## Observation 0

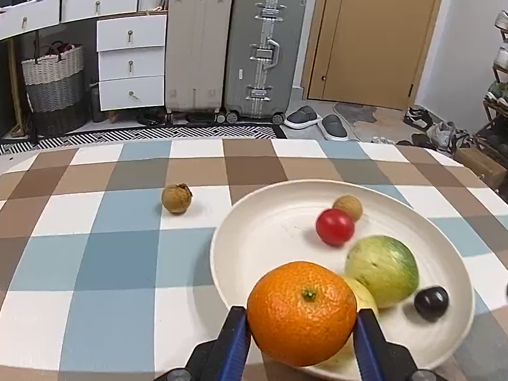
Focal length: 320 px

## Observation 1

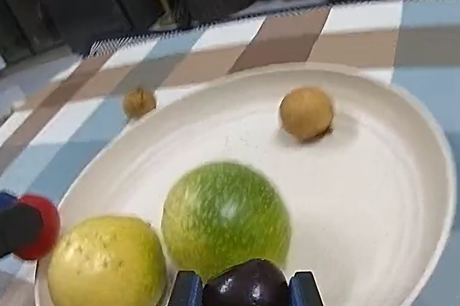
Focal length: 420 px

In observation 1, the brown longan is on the right.
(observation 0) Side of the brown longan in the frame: left.
